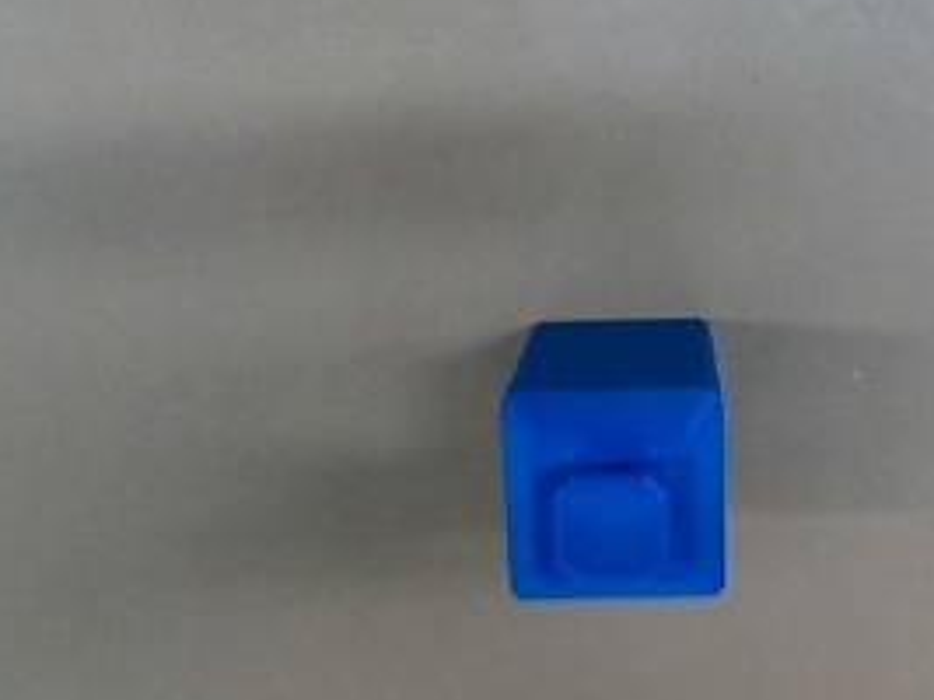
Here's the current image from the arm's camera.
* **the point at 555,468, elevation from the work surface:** 7 cm.
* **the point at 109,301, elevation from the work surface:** 0 cm.
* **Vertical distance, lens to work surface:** 33 cm.
